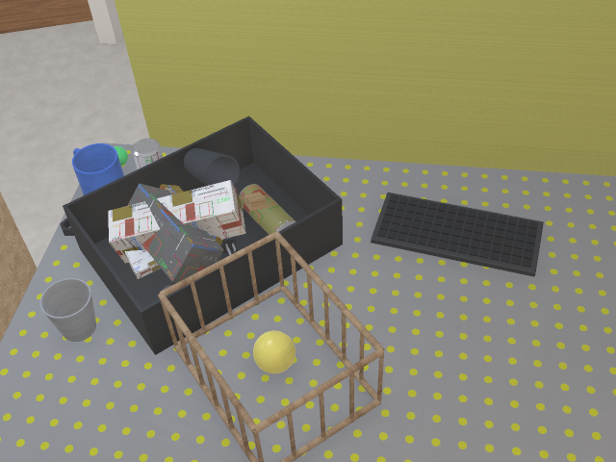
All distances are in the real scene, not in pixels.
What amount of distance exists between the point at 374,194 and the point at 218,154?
12.98 inches

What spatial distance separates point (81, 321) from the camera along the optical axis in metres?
1.25

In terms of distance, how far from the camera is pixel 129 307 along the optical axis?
1.25 meters

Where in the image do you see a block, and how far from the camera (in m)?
[255, 201], 1.385 m

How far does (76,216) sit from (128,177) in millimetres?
117

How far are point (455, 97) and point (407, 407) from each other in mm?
841

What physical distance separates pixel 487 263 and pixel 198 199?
526 millimetres

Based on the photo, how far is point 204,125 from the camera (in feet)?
6.33

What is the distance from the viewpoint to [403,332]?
127.6cm

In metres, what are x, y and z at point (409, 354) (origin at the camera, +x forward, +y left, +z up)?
(1.246, -0.168, -0.205)

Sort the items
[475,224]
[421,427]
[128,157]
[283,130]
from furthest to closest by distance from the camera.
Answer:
[283,130], [128,157], [475,224], [421,427]

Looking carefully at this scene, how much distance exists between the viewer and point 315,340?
4.176ft

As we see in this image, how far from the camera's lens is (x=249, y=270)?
1287mm

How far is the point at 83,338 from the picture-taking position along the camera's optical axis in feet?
4.23

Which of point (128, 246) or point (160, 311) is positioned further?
point (128, 246)

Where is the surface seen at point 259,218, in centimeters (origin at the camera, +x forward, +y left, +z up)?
(141.6, 9.1, 2.3)

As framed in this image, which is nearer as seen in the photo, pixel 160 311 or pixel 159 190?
pixel 160 311

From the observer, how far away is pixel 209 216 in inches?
50.13
